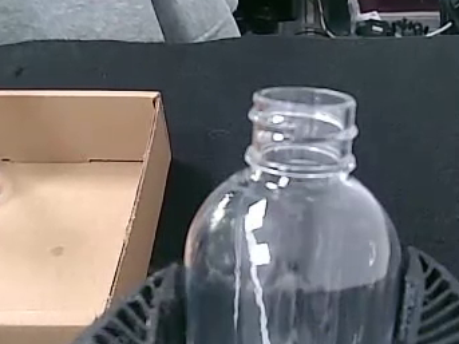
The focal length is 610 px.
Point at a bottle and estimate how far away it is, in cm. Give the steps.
Position in the image: (293, 246)
Opposite edges: (186, 296), (396, 298)
Size in pixels = sqrt((396 - 186)**2 + (298 - 296)**2) = 210 px
True size ~ 4.2 cm
Distance = focal length * true size / size in pixels = 610 * 4.2 / 210 = 12.2 cm
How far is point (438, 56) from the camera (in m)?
0.440
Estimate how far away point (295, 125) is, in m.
0.115
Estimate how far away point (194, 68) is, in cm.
43.8
